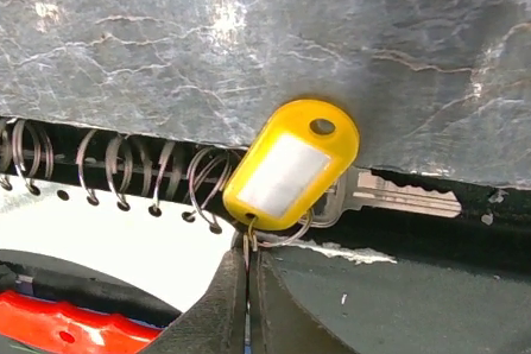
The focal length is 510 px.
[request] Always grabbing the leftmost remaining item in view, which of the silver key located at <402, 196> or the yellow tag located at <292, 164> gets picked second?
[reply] the silver key
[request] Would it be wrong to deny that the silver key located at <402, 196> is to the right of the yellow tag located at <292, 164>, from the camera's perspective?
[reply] yes
